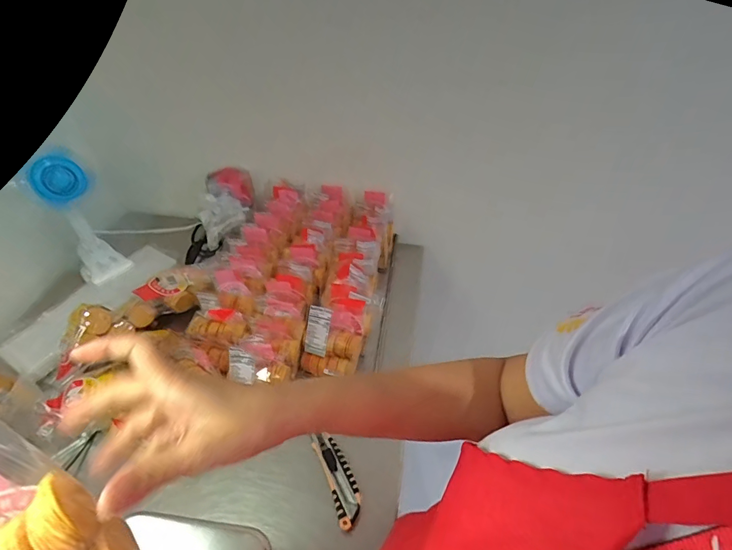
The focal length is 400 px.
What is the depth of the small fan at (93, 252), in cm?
72.4
